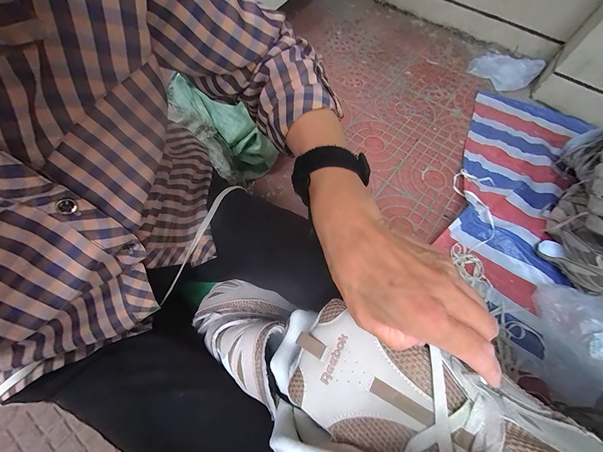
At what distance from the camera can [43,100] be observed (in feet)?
0.523

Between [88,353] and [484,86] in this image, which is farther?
[484,86]

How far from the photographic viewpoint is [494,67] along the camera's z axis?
1060mm

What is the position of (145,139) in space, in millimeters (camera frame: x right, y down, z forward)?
(-127, -70, 209)

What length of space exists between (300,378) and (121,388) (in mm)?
178

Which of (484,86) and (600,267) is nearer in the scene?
(600,267)

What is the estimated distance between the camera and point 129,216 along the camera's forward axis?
21.8 cm

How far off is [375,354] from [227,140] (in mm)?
663

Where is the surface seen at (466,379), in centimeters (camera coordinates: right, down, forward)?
(11.6, 10.8, 18.0)

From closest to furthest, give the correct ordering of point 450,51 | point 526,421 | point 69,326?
point 526,421 < point 69,326 < point 450,51

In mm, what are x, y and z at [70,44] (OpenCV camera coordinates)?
(-143, -113, 158)

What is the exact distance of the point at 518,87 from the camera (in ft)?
3.329

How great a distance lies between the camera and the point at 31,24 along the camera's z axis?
12.9cm

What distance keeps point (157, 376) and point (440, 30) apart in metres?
1.694

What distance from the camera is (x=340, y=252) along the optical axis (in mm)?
177

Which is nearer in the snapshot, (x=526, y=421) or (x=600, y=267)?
(x=526, y=421)

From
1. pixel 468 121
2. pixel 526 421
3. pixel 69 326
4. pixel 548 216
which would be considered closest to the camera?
pixel 526 421

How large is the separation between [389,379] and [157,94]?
0.274 metres

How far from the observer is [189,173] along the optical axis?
34.8 cm

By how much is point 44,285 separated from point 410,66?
1.440m

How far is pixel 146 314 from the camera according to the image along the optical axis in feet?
0.911

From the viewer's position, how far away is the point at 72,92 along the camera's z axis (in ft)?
0.553

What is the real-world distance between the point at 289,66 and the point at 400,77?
1.105m
